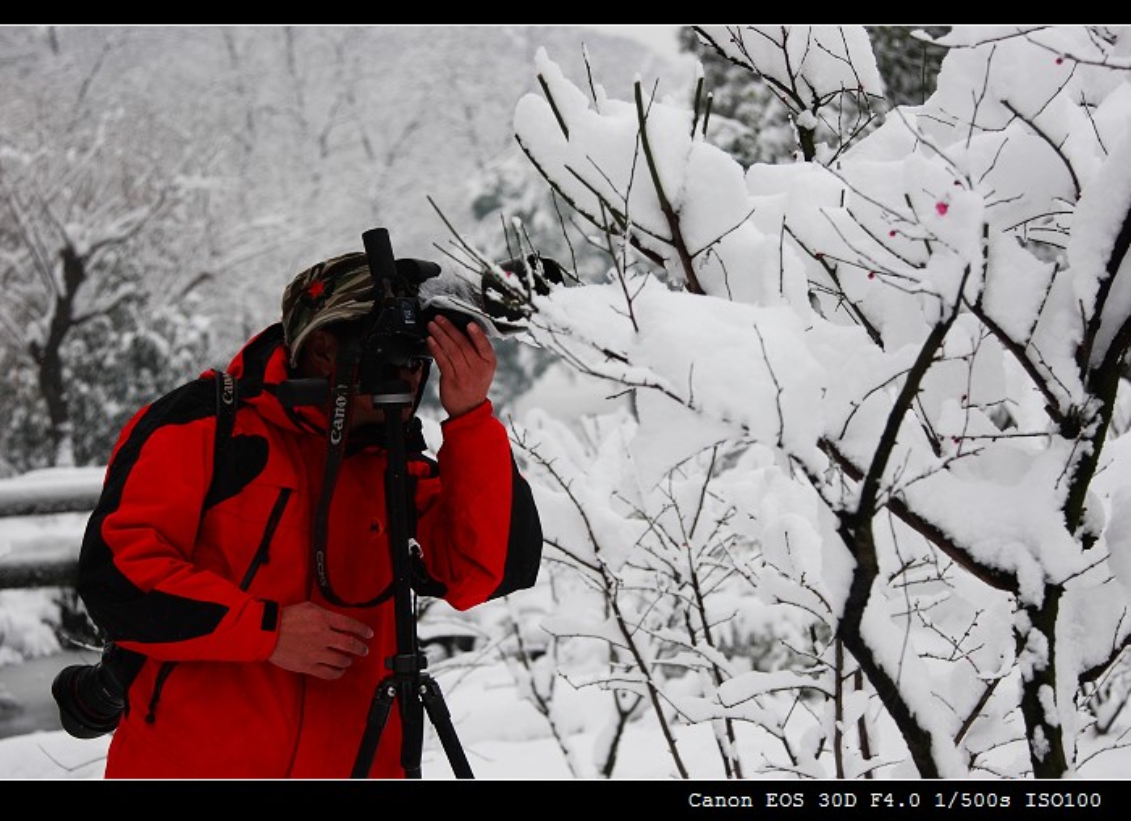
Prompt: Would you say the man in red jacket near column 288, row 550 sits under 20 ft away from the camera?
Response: yes

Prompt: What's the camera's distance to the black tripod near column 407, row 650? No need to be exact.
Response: about 9 ft

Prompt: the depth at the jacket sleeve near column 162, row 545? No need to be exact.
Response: about 9 ft

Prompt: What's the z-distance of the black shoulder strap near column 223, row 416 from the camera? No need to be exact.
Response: about 9 ft

